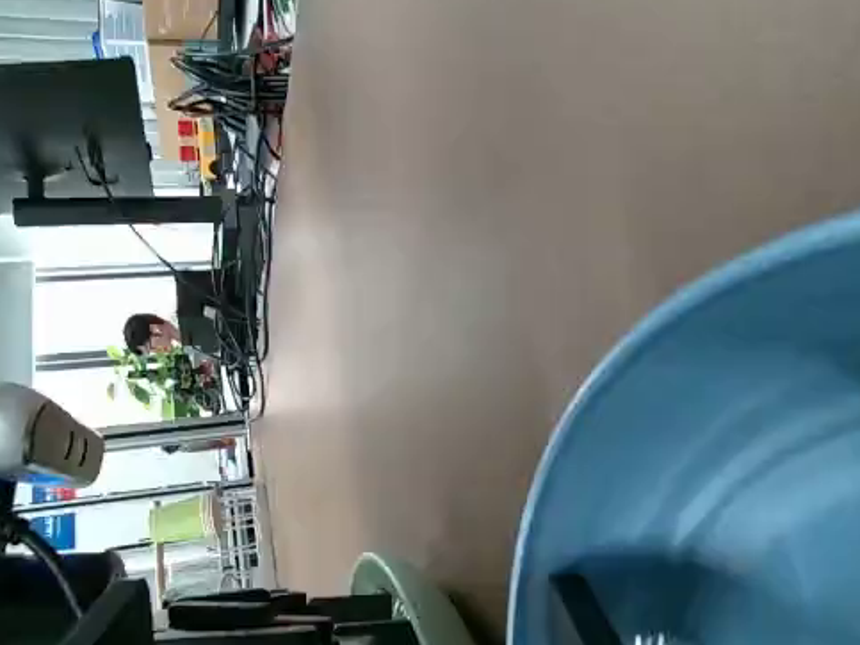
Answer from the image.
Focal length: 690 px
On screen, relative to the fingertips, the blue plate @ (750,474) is higher.
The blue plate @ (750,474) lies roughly 86 mm from the fingertips.
